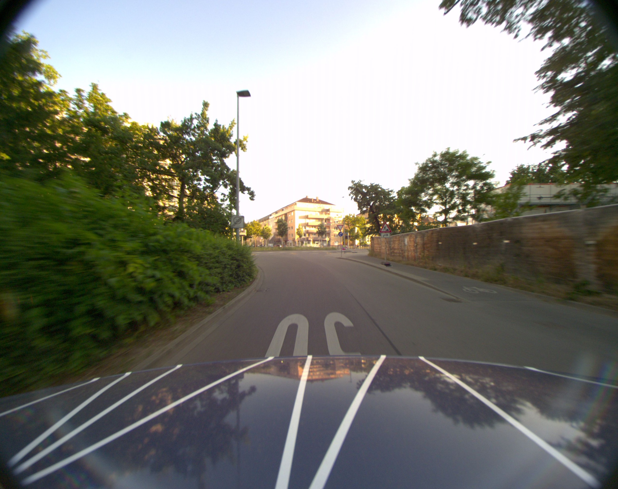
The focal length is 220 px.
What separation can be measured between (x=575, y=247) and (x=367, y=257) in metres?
17.6

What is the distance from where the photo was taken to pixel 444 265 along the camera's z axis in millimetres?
11430

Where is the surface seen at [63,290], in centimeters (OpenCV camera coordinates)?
(-278, 49, 244)

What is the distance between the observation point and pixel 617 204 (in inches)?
220

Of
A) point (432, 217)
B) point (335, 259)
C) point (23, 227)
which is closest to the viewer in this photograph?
point (23, 227)

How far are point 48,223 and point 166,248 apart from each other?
54.7 inches

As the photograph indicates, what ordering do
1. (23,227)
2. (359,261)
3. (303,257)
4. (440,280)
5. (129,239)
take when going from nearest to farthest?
1. (23,227)
2. (129,239)
3. (440,280)
4. (359,261)
5. (303,257)

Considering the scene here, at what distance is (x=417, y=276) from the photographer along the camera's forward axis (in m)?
10.6

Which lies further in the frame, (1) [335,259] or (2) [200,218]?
(1) [335,259]

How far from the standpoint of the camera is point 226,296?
22.5 feet

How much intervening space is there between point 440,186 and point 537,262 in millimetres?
7871

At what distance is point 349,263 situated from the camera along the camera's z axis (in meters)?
18.1

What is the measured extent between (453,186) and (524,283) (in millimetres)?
8516

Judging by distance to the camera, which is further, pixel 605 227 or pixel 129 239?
pixel 605 227

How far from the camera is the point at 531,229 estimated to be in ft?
22.7

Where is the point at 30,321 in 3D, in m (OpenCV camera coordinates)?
(-2.67, 0.70, 2.07)

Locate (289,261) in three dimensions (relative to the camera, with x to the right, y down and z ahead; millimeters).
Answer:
(-1925, 1347, 20025)

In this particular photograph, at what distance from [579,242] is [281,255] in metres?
25.1

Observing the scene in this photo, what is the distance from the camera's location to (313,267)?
1533cm

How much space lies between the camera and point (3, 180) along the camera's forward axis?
13.7 ft

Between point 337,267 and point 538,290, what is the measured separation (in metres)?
10.1

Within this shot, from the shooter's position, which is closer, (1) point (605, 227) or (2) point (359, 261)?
(1) point (605, 227)

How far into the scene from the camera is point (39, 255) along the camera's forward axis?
2013 mm
